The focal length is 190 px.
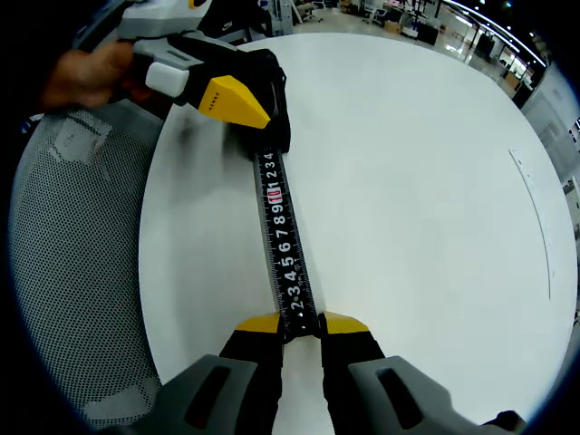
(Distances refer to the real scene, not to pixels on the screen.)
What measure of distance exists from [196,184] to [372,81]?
27.6cm

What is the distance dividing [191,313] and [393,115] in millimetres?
292

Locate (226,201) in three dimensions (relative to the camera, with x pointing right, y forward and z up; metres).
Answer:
(-0.061, 0.158, 0.019)

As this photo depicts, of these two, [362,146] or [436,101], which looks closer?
[362,146]

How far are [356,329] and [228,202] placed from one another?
0.136m

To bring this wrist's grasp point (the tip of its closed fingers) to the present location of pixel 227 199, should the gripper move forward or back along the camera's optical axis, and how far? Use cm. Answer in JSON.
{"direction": "forward", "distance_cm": 3.3}

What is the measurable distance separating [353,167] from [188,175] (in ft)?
0.531

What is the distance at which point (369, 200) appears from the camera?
0.150 meters

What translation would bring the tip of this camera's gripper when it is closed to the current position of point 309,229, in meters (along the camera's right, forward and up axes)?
(0.005, 0.020, 0.057)

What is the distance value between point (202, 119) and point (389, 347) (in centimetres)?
31.2

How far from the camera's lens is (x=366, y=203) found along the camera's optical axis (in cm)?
14.9

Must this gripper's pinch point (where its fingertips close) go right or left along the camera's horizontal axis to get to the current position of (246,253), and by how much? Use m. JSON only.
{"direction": "left", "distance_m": 0.042}

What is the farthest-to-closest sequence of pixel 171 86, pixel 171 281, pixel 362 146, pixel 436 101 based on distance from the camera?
pixel 436 101
pixel 362 146
pixel 171 281
pixel 171 86

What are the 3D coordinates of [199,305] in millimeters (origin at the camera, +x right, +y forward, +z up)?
(-78, 130, -66)

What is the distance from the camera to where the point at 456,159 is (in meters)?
0.161

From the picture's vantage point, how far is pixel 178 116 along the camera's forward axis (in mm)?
212

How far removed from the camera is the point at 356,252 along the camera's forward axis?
13.7cm

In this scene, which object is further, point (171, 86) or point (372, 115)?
point (372, 115)

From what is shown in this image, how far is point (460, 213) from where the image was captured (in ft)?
0.460

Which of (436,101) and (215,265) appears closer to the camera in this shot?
(215,265)

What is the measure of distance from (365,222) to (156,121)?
32.0 centimetres

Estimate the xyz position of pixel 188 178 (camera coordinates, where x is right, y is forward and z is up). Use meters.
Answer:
(-0.111, 0.170, 0.046)

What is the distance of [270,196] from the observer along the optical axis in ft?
0.451

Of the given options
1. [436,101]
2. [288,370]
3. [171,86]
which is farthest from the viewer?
[436,101]

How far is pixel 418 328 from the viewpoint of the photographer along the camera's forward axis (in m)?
0.113

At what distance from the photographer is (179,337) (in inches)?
4.77

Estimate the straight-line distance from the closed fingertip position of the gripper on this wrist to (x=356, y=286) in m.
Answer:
0.042
